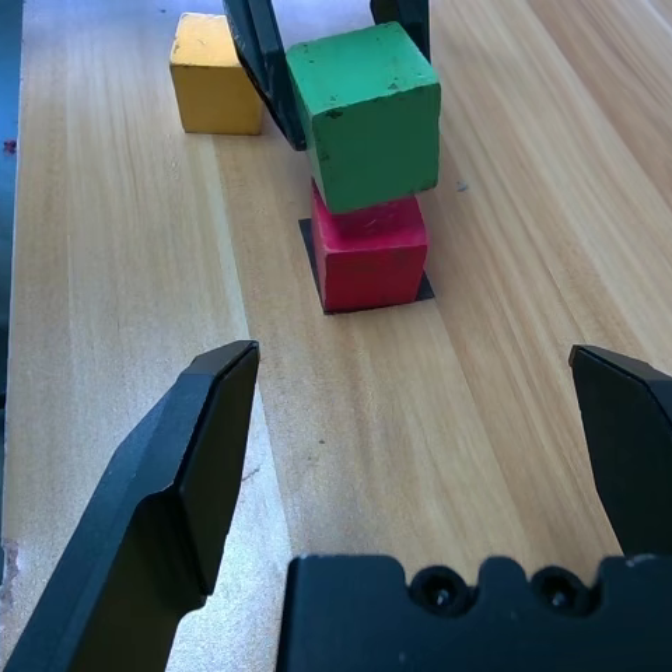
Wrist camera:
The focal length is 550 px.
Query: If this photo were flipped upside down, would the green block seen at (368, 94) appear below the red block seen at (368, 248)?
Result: Yes.
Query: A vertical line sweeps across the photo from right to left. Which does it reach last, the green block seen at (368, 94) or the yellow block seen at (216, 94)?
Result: The yellow block.
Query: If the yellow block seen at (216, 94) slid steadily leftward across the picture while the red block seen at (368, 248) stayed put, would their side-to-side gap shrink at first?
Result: No.
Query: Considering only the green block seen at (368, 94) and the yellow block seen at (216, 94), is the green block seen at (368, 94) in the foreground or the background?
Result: The foreground.
